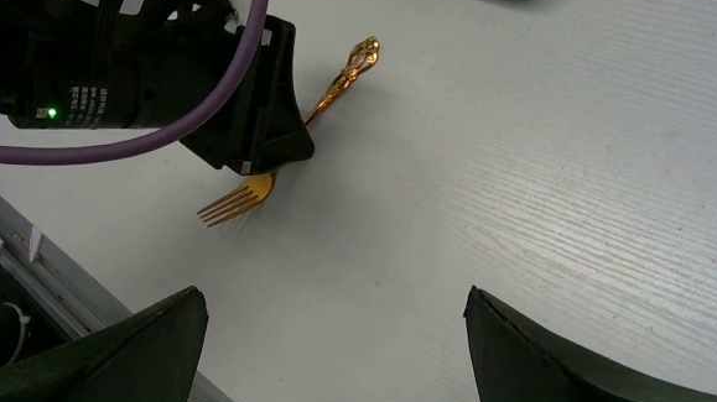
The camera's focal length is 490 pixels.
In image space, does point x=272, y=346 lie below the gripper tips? Yes
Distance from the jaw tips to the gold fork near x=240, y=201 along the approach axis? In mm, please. Roughly 207 mm
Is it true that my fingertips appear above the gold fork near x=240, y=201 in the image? No
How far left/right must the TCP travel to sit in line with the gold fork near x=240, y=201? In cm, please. 9.2 cm to the left
